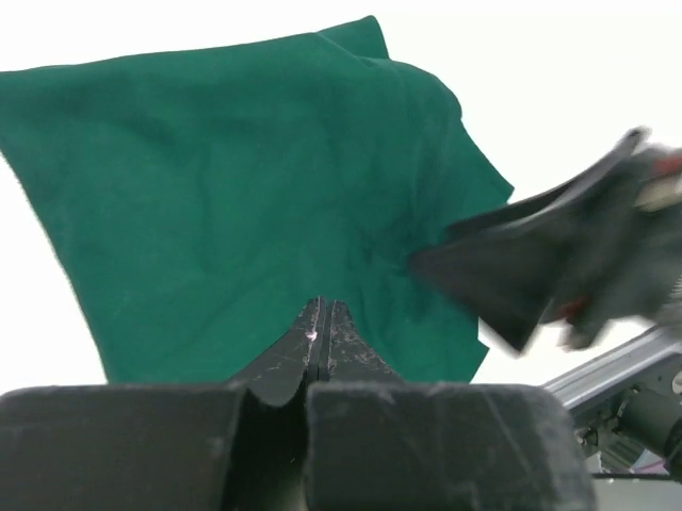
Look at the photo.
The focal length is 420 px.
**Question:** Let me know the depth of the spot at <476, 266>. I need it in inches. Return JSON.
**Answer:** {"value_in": 8.1}

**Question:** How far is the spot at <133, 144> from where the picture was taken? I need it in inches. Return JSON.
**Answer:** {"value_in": 7.8}

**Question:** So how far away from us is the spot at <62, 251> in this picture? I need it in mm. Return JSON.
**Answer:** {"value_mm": 212}

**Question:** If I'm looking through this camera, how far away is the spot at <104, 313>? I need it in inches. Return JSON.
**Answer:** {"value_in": 8.5}

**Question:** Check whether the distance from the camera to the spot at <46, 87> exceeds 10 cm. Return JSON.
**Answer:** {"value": true}

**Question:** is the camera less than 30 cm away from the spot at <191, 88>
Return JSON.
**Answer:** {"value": true}

